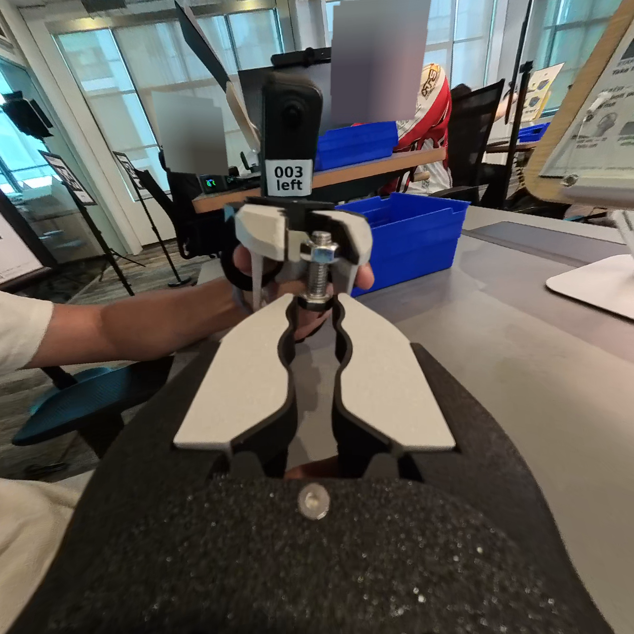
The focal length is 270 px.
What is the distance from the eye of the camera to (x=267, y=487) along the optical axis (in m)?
0.051

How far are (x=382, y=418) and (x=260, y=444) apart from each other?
0.032 meters

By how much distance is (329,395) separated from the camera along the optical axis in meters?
0.261

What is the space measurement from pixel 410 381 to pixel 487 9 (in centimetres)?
711.8

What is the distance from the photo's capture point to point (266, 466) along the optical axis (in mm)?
209

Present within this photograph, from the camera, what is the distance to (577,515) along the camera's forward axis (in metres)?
0.154

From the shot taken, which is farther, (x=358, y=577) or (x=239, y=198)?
(x=239, y=198)

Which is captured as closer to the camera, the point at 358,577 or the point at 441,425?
the point at 358,577

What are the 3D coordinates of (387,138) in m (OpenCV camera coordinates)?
(0.232, -0.585, 0.873)

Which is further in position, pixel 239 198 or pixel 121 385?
pixel 239 198

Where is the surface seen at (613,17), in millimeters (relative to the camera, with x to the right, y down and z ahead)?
(309, -312, 277)

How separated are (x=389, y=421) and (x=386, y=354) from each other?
0.084 feet

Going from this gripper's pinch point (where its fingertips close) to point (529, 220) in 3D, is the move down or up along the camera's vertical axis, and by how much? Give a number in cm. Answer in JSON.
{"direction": "up", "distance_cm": 20.0}

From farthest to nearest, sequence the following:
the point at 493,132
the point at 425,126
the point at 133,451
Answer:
the point at 493,132, the point at 425,126, the point at 133,451

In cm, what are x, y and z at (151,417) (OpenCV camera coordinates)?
(-4.2, 2.6, 6.8)

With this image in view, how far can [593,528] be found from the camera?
5.86 inches

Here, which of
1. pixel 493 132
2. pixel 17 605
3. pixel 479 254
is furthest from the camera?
pixel 493 132

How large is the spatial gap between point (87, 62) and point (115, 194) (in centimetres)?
159.9

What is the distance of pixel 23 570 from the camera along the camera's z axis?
0.739 ft

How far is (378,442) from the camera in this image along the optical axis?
6.5 cm

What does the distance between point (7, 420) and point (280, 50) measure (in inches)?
207.93

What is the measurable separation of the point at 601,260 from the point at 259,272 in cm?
51.3

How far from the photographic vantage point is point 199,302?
0.342m

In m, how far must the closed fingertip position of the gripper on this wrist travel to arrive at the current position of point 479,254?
0.453

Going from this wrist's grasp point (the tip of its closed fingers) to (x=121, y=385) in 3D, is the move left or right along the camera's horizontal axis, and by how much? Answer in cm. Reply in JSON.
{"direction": "left", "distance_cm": 28.7}

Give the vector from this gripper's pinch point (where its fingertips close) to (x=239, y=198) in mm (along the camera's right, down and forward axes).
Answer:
(-203, -301, 557)

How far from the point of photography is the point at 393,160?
0.766 metres
